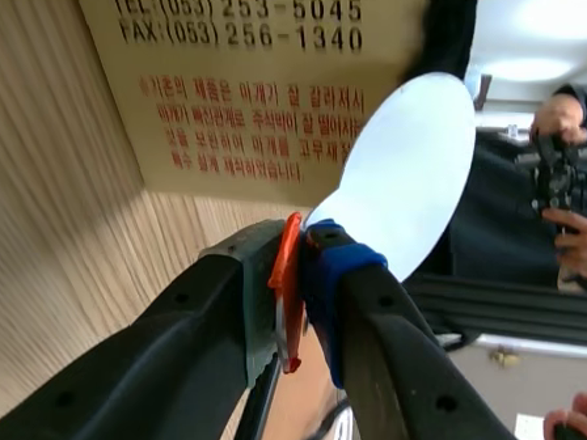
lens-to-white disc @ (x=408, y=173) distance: 0.149 m
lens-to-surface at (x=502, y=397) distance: 2.338 m
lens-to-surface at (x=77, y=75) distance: 0.167 m
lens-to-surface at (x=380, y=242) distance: 0.154 m
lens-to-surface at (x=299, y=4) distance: 0.135 m
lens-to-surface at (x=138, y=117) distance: 0.181 m
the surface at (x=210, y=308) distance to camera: 0.085 m
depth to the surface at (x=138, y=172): 0.205 m
